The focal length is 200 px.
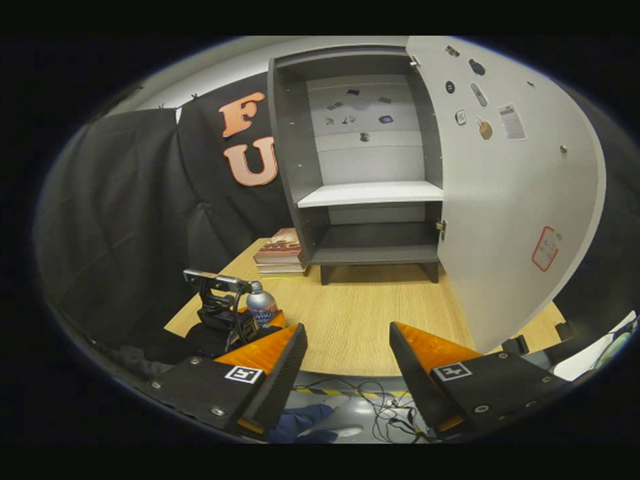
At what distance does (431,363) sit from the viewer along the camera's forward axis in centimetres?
7.1

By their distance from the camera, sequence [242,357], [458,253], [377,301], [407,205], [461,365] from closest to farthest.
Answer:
[461,365] → [242,357] → [458,253] → [377,301] → [407,205]

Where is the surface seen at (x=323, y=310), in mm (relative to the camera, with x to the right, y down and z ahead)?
(7, 215, 519)

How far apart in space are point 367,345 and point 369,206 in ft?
1.88

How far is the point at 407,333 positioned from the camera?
0.11m

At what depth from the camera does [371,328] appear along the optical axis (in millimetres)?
425

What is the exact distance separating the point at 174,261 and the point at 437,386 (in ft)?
4.22

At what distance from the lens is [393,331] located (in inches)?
4.93

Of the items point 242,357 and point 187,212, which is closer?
point 242,357

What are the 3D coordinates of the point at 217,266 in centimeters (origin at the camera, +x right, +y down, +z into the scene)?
(-61.4, 16.0, 106.2)

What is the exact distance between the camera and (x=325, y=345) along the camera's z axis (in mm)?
421

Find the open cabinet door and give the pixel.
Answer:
(510, 193)

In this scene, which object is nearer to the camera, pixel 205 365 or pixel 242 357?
pixel 205 365

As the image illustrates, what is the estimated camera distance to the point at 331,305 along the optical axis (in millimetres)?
528

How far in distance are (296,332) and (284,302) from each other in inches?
19.50

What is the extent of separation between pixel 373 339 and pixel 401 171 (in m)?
0.63

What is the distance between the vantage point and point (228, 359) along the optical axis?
0.08m

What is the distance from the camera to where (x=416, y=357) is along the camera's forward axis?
8.1cm
